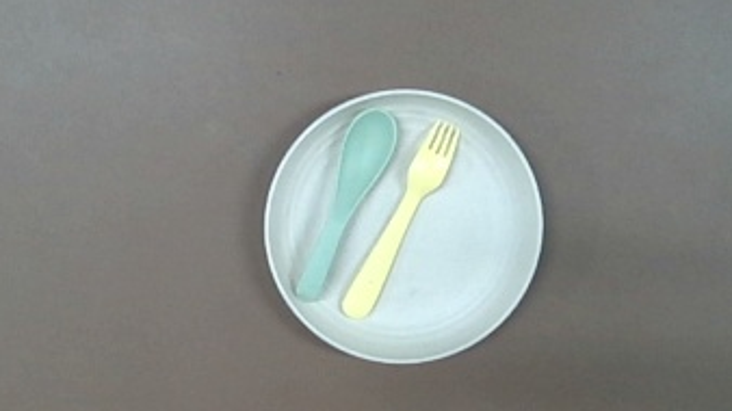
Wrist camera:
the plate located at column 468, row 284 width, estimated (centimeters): 20.4
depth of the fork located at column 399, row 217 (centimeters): 61.5
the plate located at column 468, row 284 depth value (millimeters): 630
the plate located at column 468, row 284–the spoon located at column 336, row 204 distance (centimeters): 11.7
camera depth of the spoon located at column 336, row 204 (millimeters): 616
